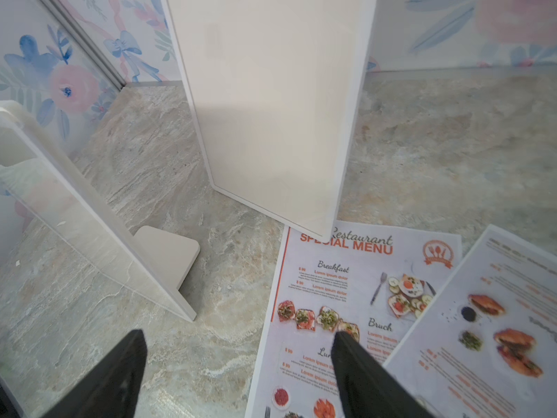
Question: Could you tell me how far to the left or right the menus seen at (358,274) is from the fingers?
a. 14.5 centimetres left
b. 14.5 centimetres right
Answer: b

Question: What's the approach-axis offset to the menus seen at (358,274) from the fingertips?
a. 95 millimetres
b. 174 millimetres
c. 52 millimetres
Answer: b

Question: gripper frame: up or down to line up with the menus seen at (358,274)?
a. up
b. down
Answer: b

